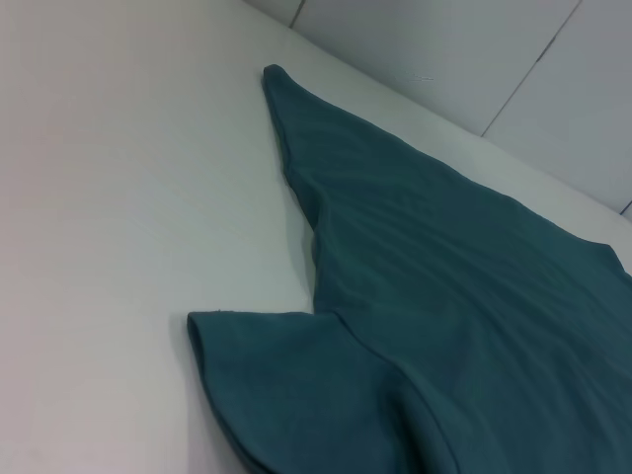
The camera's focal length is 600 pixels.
What's the range from the camera to the spot at pixel column 167, row 20? Use a full sentence. -> In camera coordinates, the spot at pixel column 167, row 20 has a depth of 62.3 centimeters.
Is the spot at pixel column 294, row 220 more remote from the camera than the spot at pixel column 607, row 111? -> no
what is distance of the sleeve at column 287, row 386 to the camera
Use a full sentence. -> Measured from the camera, the sleeve at column 287, row 386 is 25.8 centimeters away.
The spot at pixel column 139, row 257 — depth? Use a full sentence. -> The camera's distance to the spot at pixel column 139, row 257 comes out to 27.6 centimeters.
Depth check: which is nearer the camera, the spot at pixel column 432, row 372 or the spot at pixel column 195, row 38? Use a full sentence. -> Weighing the spot at pixel column 432, row 372 against the spot at pixel column 195, row 38 for camera distance, the nearer is the spot at pixel column 432, row 372.
Estimate how far from the lens the spot at pixel column 466, row 284 is. Use a full sentence. -> The depth of the spot at pixel column 466, row 284 is 46.1 centimeters.
Not the pixel distance, the real one: how far is the spot at pixel column 195, row 38 from the spot at pixel column 607, row 111? Use a full sentence. -> The spot at pixel column 195, row 38 and the spot at pixel column 607, row 111 sit about 82.7 centimeters from each other.
In the actual world, the sleeve at column 287, row 386 is how far from the spot at pixel column 466, row 284? Use a full sentence. -> The sleeve at column 287, row 386 and the spot at pixel column 466, row 284 sit about 24.3 centimeters from each other.
